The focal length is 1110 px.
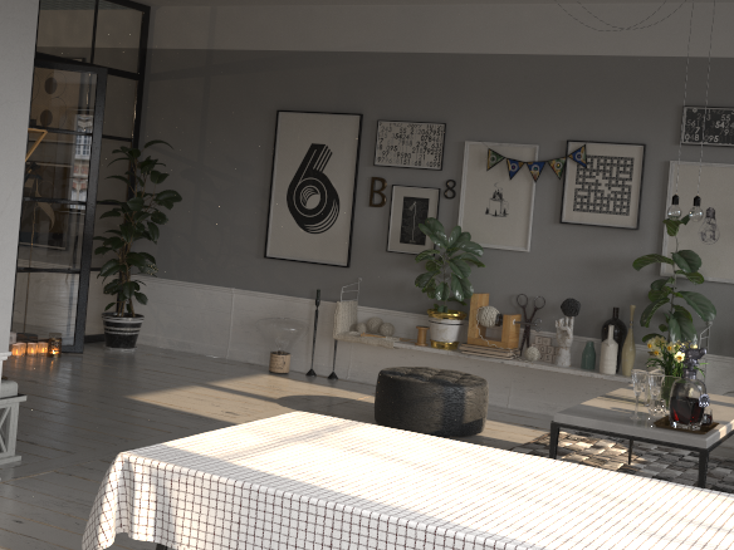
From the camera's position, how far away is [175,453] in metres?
2.69

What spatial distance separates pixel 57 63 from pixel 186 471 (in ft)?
22.5

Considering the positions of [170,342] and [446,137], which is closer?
[446,137]

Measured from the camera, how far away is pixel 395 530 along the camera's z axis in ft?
7.54

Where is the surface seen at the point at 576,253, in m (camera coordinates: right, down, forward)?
(1.51, -0.16, 8.01)

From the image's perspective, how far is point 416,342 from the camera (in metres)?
8.39

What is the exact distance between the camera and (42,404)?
696 centimetres

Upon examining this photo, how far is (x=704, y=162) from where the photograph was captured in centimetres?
756

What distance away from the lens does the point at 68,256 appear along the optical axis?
29.3ft

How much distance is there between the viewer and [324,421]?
3.23m

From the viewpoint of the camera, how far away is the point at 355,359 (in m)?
8.90

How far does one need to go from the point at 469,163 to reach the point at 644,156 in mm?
1336

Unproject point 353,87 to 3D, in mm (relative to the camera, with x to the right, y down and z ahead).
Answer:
(-106, -1512, 8872)

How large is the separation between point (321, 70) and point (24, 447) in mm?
4299

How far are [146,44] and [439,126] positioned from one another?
3.02m

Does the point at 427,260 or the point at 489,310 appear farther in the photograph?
the point at 427,260

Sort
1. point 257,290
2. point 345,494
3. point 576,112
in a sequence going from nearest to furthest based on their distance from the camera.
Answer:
point 345,494 → point 576,112 → point 257,290

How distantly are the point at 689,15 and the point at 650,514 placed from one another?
5.81 metres

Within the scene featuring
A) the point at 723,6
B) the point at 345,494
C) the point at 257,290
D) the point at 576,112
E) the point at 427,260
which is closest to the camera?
the point at 345,494

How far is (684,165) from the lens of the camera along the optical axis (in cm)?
760

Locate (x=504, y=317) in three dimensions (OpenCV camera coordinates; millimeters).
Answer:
(991, 300, 8011)

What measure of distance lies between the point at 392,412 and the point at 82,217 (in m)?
3.36

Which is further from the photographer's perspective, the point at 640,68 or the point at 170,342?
the point at 170,342
